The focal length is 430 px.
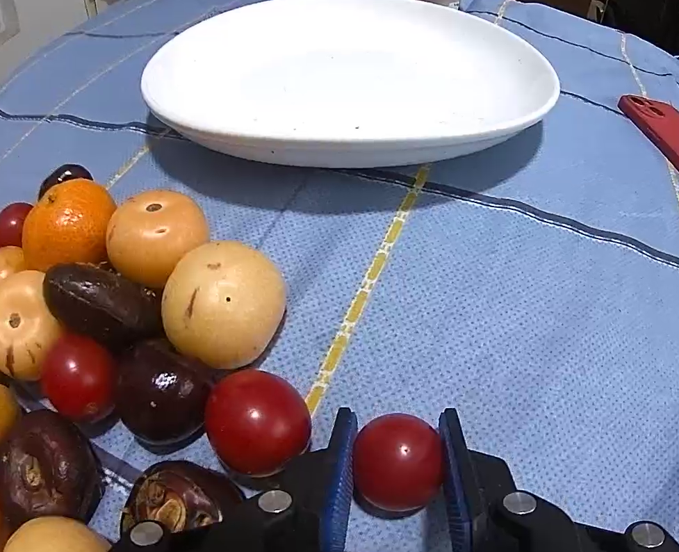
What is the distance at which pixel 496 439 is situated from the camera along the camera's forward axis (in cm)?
12.2

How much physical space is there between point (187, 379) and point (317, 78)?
0.723 ft

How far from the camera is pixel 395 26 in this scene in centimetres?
30.8

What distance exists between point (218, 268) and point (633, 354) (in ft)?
0.511

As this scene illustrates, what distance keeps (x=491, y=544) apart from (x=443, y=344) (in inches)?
3.41

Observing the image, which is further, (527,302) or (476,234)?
(476,234)

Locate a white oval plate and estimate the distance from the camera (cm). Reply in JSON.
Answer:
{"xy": [351, 76], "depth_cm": 26.7}

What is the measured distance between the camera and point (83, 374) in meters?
0.116

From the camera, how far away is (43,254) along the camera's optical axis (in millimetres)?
140

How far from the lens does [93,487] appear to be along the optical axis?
4.20 inches

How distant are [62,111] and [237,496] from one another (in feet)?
1.105

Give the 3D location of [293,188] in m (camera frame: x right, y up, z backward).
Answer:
(-0.022, 0.041, -0.199)

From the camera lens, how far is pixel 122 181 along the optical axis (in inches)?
8.33

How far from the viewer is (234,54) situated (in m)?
0.283

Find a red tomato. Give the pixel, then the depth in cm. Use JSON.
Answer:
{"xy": [399, 462], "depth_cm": 10.0}

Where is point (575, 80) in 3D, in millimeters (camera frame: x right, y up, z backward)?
(194, 174, -299)

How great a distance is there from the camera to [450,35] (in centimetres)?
29.3

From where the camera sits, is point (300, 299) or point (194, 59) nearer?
point (300, 299)

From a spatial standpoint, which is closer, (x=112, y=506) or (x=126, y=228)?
(x=112, y=506)
